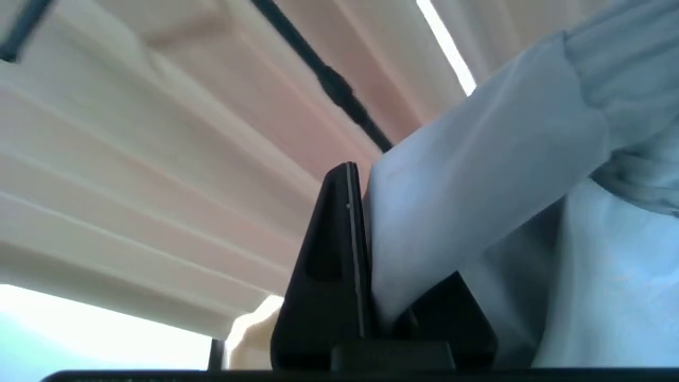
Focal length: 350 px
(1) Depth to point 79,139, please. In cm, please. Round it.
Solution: It's roughly 66 centimeters from the lens.
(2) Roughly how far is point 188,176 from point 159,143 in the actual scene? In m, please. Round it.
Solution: Close to 0.10 meters.
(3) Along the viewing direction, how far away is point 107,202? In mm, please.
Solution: About 792 millimeters.
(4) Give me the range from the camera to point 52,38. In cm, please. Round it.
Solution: 52 centimeters.
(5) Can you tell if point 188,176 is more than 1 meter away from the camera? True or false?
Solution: false
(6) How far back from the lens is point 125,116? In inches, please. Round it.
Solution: I'd estimate 25 inches.
